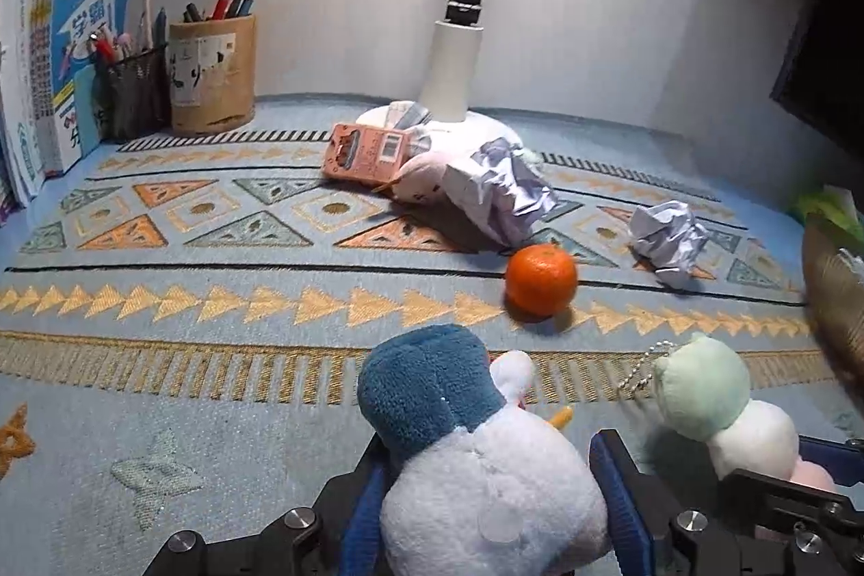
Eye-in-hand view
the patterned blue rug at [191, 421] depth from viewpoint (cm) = 14
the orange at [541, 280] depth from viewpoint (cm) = 21
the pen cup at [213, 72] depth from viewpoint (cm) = 27
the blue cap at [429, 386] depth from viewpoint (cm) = 10
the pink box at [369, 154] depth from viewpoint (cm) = 27
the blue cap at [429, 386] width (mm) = 34
